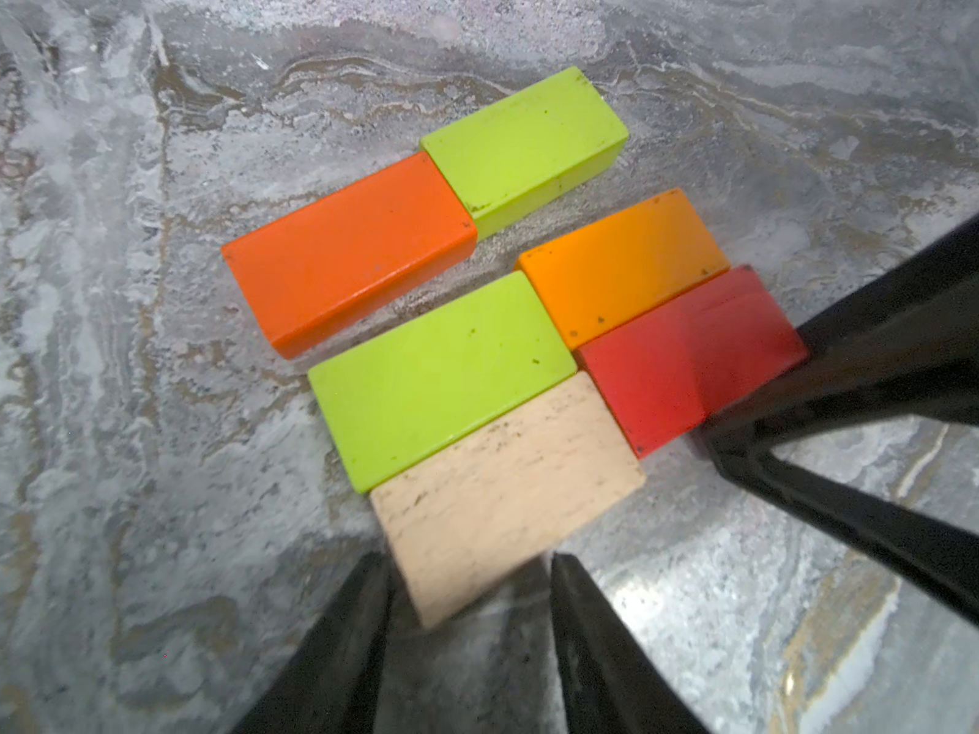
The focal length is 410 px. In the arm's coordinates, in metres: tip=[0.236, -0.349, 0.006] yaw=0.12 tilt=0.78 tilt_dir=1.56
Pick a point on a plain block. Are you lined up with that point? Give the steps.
Plain block: at (503, 484)
Spot straight below the gripper: (472, 578)
Error right in the picture ~ 0.005 m
Error up in the picture ~ 0.019 m
Picture right, in the arm's axes = (cos(yaw), sin(yaw)) = (cos(0.12), sin(0.12)) = (0.993, 0.120)
Picture up, in the arm's axes = (-sin(yaw), cos(yaw)) = (-0.120, 0.993)
Move = error right * picture right + error up * picture up = 0.005 * (0.993, 0.120) + 0.019 * (-0.120, 0.993) = (0.003, 0.019) m
Goal = tip + move = (0.236, -0.349) + (0.003, 0.019) = (0.239, -0.330) m
Distance to move = sqrt(0.003**2 + 0.019**2) = 0.019 m
Lined up (within 0.02 m)? 0.019 < 0.02, so yes
